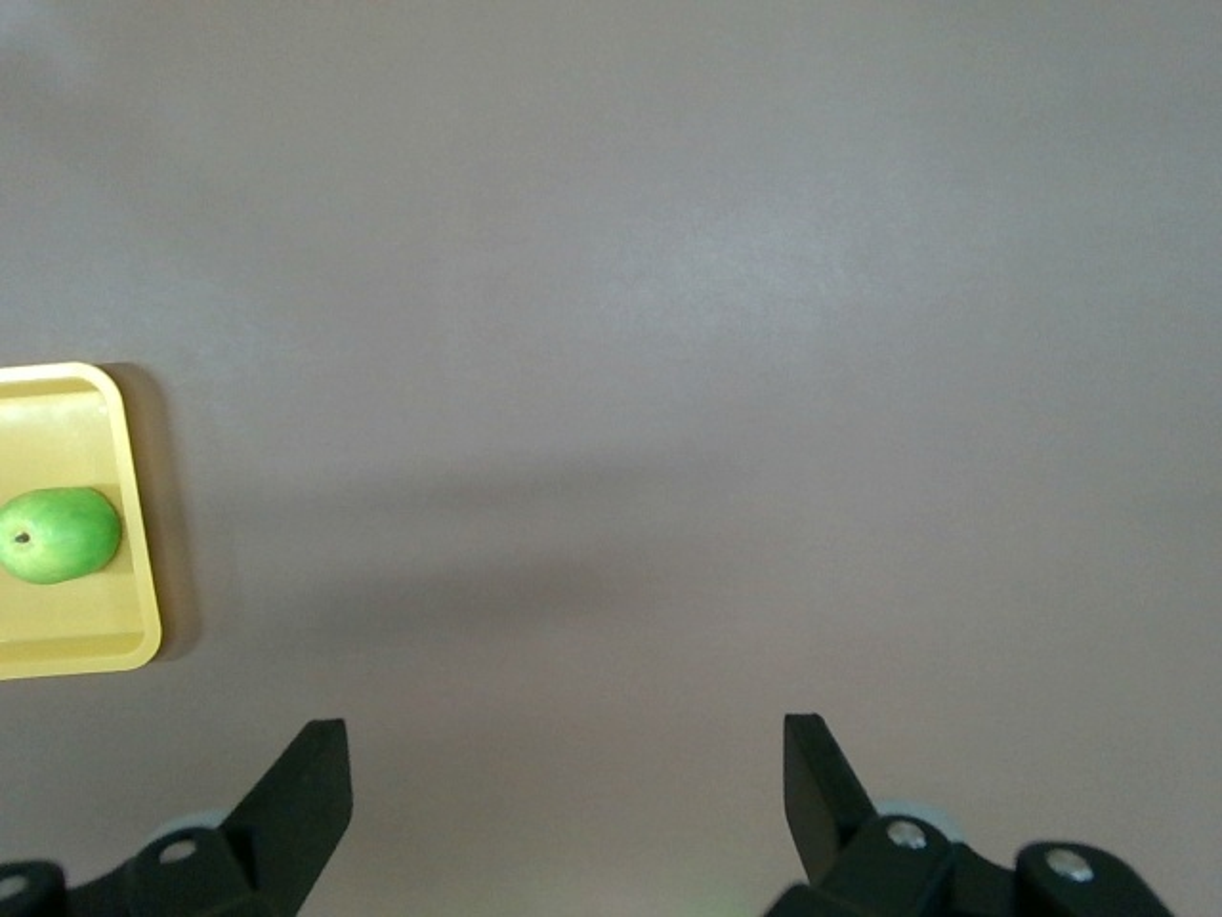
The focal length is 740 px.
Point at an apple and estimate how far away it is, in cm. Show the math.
Location: (58, 533)
Edges: (61, 488), (61, 581)
Size in the image = 581 − 488 = 93 px
True size ≈ 7.5 cm
Depth = focal length × true size / size in the image = 740 × 7.5 / 93 = 59.7 cm
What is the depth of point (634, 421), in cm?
61.2
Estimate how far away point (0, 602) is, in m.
0.653
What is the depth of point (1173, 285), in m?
0.581
